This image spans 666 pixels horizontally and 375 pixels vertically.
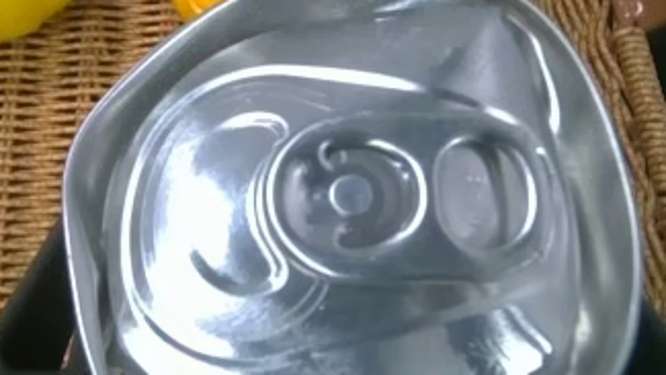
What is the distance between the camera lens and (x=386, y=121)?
3.33 inches

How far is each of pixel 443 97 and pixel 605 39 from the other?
6.89 inches

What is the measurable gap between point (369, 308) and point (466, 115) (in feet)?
0.089

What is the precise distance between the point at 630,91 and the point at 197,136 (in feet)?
0.607

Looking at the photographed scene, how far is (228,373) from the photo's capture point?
0.076m

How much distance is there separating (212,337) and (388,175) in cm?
2.8

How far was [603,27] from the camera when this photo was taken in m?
0.239

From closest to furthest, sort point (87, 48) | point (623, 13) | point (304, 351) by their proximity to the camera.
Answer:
1. point (304, 351)
2. point (623, 13)
3. point (87, 48)

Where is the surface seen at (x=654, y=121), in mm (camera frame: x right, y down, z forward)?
(100, -21, 220)

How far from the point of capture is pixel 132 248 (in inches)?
3.12

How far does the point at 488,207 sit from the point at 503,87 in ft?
0.054

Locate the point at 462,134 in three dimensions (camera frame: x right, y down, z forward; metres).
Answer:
(0.016, -0.007, 0.084)

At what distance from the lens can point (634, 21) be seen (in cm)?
23.2

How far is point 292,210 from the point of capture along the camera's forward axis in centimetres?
7.9

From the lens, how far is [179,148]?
8.3cm

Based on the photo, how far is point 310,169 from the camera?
0.081 meters

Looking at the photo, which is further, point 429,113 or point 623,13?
point 623,13

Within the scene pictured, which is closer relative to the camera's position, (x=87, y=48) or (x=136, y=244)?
(x=136, y=244)

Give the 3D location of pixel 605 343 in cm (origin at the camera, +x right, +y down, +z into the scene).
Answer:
(3.1, 1.8, 8.0)

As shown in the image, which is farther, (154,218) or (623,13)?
(623,13)

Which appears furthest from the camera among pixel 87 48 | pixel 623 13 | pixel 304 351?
pixel 87 48

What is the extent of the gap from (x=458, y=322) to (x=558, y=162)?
2.4cm

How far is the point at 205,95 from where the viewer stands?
8.5 cm
